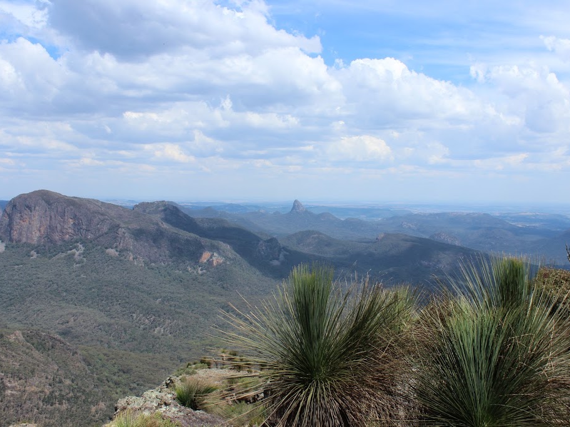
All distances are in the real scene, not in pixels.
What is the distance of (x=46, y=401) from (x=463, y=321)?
4431 centimetres

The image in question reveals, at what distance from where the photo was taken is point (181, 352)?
6793 cm

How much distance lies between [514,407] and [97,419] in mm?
40593

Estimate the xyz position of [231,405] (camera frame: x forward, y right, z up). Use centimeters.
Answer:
(847, -105, -382)

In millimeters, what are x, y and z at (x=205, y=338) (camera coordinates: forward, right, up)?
(70967, -13173, -20846)

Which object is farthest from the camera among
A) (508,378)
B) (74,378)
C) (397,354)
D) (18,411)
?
(74,378)

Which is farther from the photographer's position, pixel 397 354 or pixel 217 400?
pixel 217 400

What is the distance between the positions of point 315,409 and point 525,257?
4.55 meters

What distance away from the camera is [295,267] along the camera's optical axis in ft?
20.0

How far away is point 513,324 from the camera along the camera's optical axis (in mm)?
4887

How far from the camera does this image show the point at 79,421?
35.5 meters

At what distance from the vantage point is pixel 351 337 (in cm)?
578

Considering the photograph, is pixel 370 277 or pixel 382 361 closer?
pixel 382 361

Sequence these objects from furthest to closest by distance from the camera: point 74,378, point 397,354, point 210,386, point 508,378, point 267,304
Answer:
point 74,378 > point 210,386 > point 267,304 > point 397,354 > point 508,378

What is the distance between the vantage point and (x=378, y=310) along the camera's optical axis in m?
5.93

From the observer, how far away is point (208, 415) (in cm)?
981

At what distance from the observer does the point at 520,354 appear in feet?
14.9

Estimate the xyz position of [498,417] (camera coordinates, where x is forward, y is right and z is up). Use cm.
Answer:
(441, 222, -213)

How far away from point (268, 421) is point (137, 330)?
78838mm

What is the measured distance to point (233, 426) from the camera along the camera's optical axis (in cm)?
658

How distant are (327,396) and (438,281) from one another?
2.54 m

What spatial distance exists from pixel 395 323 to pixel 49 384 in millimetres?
47504

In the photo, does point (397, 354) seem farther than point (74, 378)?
No
